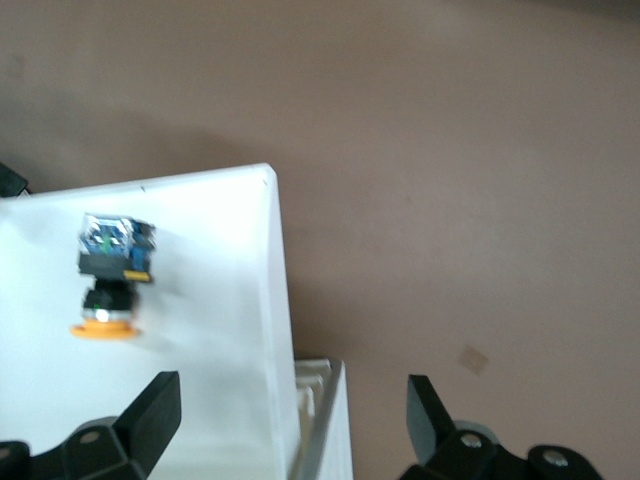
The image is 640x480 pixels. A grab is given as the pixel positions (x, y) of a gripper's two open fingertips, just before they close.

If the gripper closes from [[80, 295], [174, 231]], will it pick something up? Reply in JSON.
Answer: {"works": true}

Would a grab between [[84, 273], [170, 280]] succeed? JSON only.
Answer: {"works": true}

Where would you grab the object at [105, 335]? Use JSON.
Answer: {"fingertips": [[84, 277], [162, 301]]}

